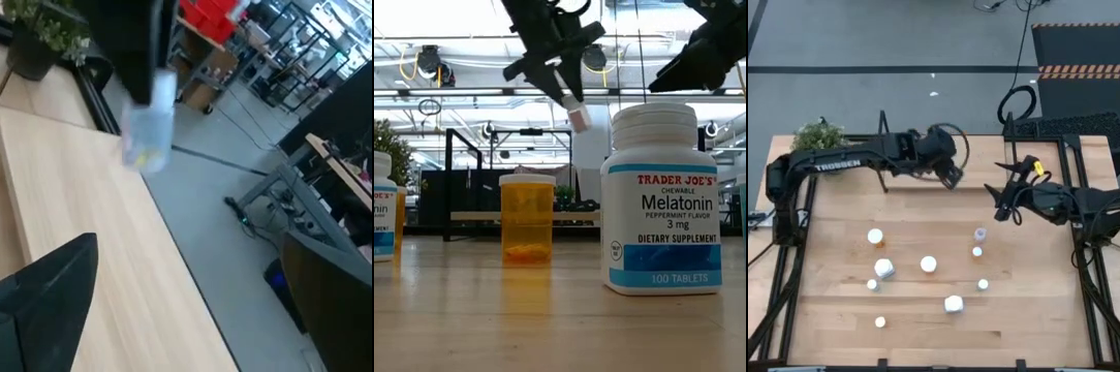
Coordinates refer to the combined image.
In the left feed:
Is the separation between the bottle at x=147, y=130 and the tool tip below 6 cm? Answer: No
